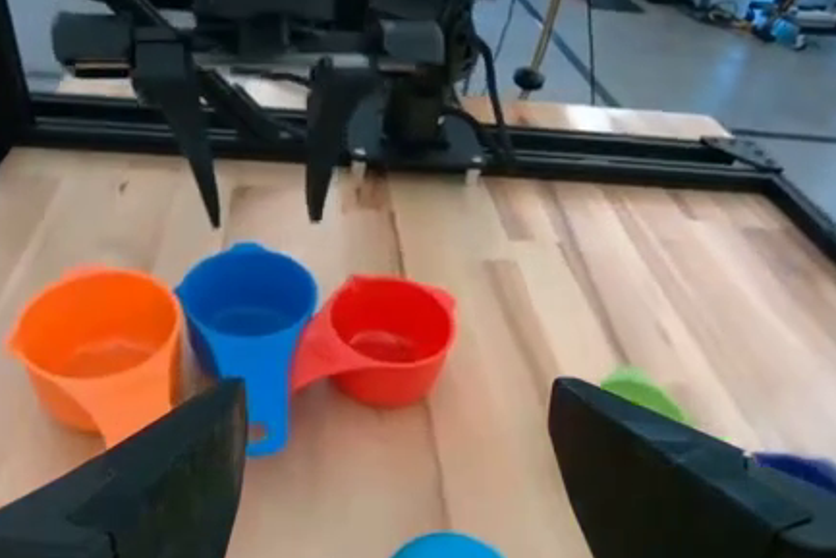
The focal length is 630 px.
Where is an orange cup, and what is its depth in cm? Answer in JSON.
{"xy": [97, 331], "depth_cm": 38.1}
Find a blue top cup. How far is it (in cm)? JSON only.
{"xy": [248, 292], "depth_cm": 41.0}
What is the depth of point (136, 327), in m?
0.38
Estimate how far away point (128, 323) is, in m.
0.38
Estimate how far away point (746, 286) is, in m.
0.51
